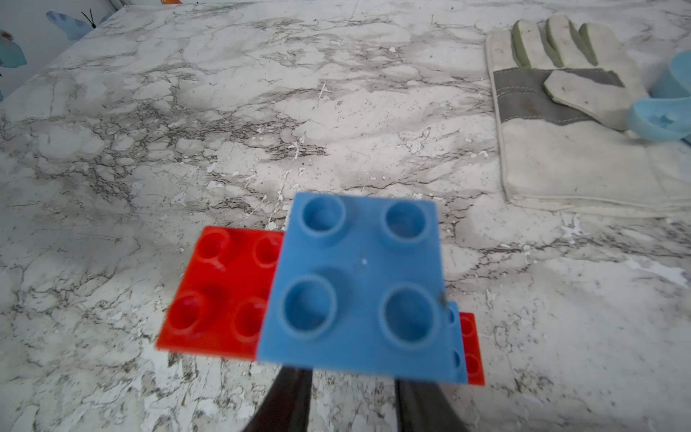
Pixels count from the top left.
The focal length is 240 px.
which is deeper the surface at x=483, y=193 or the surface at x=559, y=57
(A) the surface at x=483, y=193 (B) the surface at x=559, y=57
B

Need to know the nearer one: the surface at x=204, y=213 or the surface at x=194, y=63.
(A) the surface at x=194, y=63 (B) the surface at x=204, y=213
B

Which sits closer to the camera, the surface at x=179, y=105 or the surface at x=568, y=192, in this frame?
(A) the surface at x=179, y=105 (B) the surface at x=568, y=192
B

